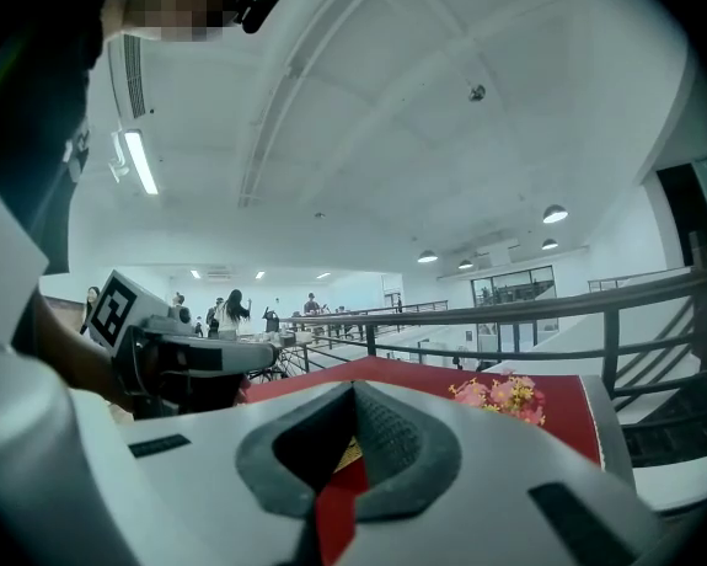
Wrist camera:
For the spot at pixel column 450, row 193 and the spot at pixel column 375, row 128, whose distance to the camera is larger? Answer: It would be the spot at pixel column 450, row 193.
For the spot at pixel column 276, row 145 and the spot at pixel column 294, row 247, whose distance to the camera is larger? Answer: It would be the spot at pixel column 294, row 247.
For the spot at pixel column 437, row 212 and the spot at pixel column 364, row 171, whose distance to the camera is larger? Answer: It would be the spot at pixel column 437, row 212.
